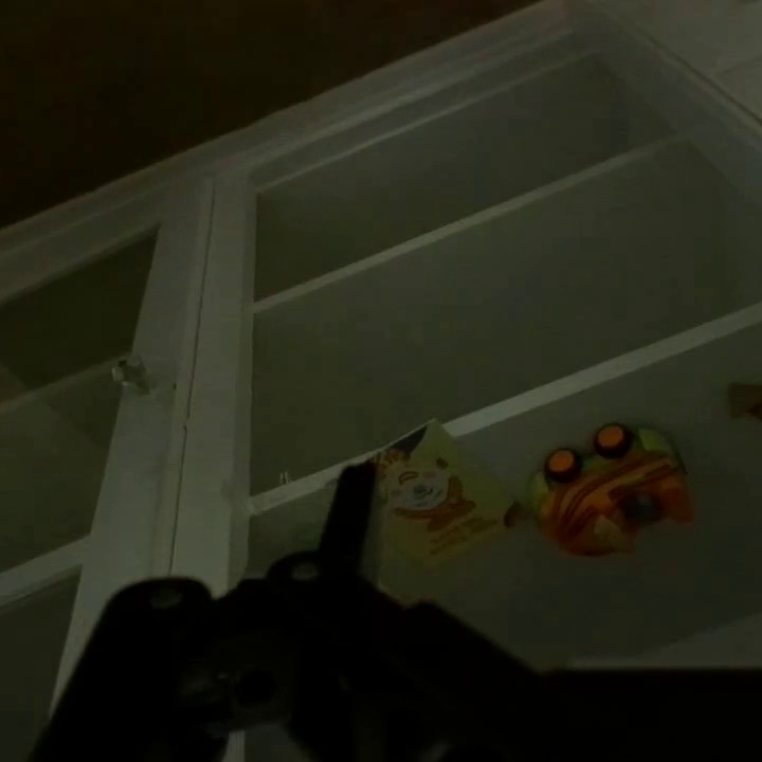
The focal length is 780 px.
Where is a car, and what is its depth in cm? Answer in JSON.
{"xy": [610, 491], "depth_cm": 57.8}
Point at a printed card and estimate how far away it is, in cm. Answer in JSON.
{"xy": [440, 497], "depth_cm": 62.0}
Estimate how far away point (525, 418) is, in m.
0.583
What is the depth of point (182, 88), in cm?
102.7
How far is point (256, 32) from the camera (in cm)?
99.8
